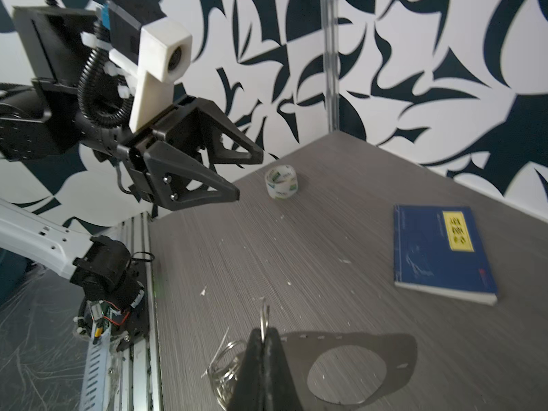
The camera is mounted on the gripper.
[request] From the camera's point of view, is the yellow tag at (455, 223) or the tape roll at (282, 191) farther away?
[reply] the tape roll
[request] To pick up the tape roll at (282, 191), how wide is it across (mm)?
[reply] 83 millimeters
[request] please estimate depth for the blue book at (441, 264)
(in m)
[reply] 0.384 meters
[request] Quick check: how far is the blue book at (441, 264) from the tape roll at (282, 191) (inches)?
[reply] 14.4 inches
